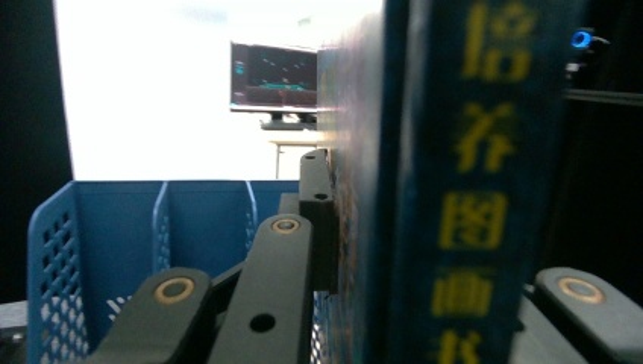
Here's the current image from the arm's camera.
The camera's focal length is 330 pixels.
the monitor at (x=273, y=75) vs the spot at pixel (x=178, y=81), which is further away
the monitor at (x=273, y=75)
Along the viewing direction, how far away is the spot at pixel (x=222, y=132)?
5.5 ft
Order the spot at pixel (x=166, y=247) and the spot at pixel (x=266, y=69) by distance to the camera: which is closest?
the spot at pixel (x=166, y=247)
